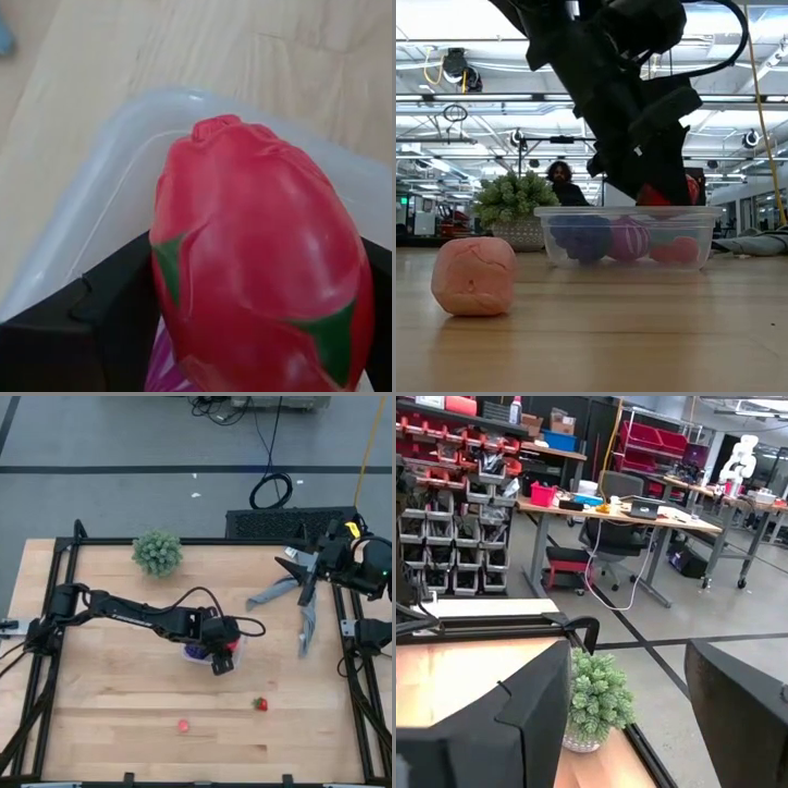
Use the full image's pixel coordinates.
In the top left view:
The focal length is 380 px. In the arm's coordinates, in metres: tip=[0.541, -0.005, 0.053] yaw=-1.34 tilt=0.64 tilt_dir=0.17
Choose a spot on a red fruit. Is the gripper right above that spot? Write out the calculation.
Red fruit: at (257, 275)
Spot straight below the gripper: (252, 248)
Error right in the image ≈ -0.004 m
Error up in the image ≈ -0.009 m
Image right, in the arm's axes = (cos(yaw), sin(yaw)) = (cos(-1.34), sin(-1.34)) = (0.229, -0.973)
Image up, in the arm's axes = (-sin(yaw), cos(yaw)) = (0.973, 0.229)
Move = error right × image right + error up × image up = -0.004 × (0.229, -0.973) + (-0.009) × (0.973, 0.229) = (-0.010, 0.002) m
Target = tip + move = (0.541, -0.005) + (-0.010, 0.002) = (0.531, -0.003) m
Distance to move = √((-0.010)² + 0.002²) = 0.010 m
Lined up (within 0.02 m)? 0.010 < 0.02, so yes
